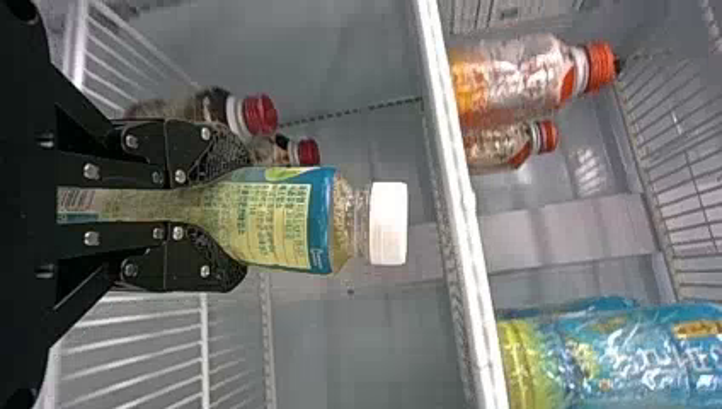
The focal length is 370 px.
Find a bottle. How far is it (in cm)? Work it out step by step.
Pixel: (520, 75)
Opposite edges: (531, 37), (542, 114)
Size in pixels = sqrt((542 - 531)**2 + (114 - 37)**2) = 78 px
Real size ~ 5.9 cm
Distance from the camera = focal length * real size / size in pixels = 370 * 5.9 / 78 = 28.0 cm
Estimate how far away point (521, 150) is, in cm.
40.7
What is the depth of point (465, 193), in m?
0.22
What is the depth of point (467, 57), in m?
0.29
